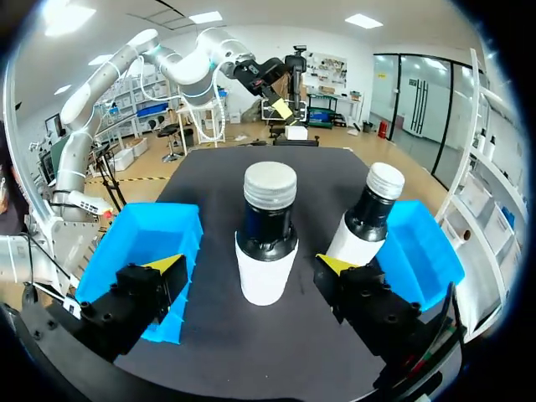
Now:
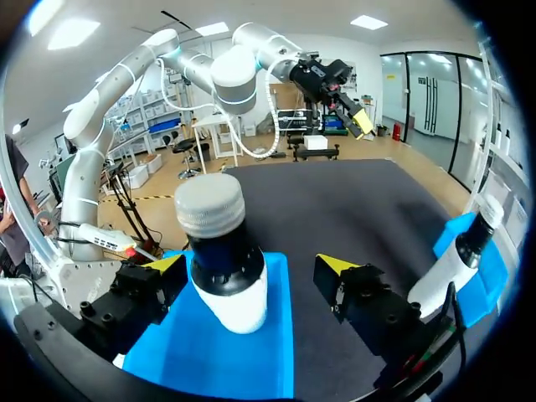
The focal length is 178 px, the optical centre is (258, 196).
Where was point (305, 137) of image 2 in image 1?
[286, 127]
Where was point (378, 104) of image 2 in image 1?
[366, 101]
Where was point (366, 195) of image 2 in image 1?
[305, 175]
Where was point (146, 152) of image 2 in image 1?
[132, 135]
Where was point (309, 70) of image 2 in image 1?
[246, 69]
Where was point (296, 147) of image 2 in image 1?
[276, 136]
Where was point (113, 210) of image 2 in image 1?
[98, 188]
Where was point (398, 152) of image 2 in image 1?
[382, 149]
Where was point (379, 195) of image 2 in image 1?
[319, 176]
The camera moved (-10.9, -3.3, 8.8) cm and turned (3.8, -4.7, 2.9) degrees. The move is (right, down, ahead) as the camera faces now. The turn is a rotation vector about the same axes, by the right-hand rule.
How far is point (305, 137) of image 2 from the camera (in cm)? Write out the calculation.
In image 1: (286, 127)
Lens distortion: small
Corrected for the turn = (286, 127) rotated by (-3.8, 4.7, -2.9) degrees = (297, 138)
Disparity in x = 297 − 305 = -8 px, too small to triangulate
Estimated depth ≈ 247.8 cm
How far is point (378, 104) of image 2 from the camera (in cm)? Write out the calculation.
In image 1: (366, 101)
Lens distortion: too large to triangulate
Estimated depth ≈ 360.8 cm
